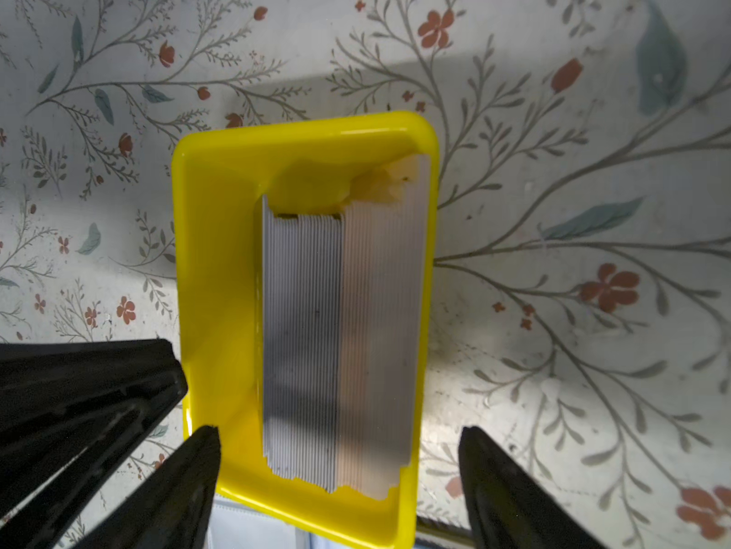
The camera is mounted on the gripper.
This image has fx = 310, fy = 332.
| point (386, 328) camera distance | 89 millimeters. |
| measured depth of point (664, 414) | 113 millimeters. |
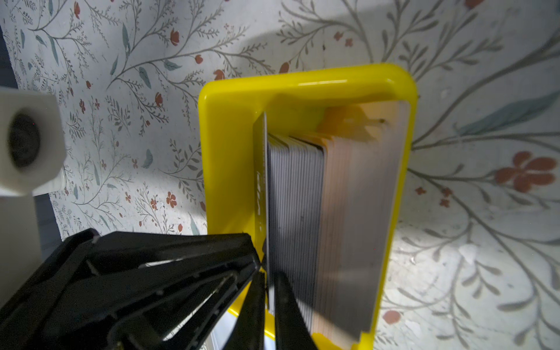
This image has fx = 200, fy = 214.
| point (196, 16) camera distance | 144 millimeters. |
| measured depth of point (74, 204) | 368 millimeters. |
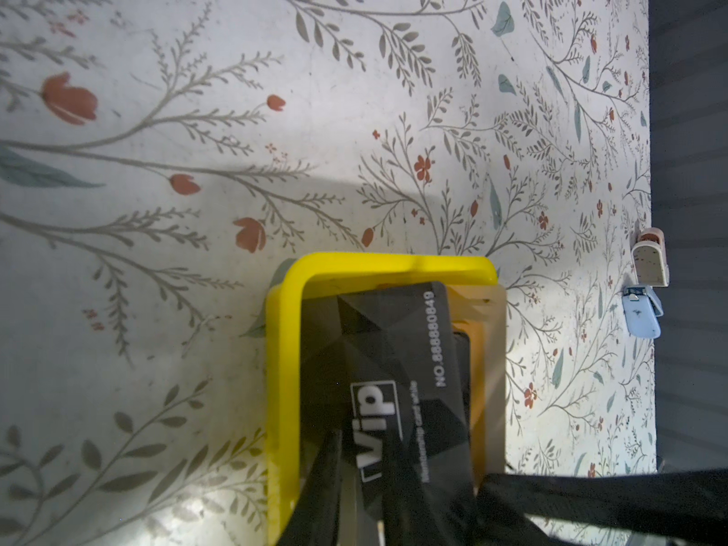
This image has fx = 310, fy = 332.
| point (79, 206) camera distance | 81 millimeters. |
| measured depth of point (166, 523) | 93 millimeters. |
